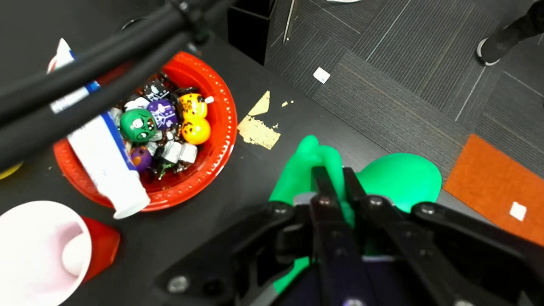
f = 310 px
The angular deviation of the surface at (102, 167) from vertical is 85 degrees.
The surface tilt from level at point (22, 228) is 77 degrees.
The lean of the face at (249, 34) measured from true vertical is 2 degrees.
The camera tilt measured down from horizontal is 73 degrees.
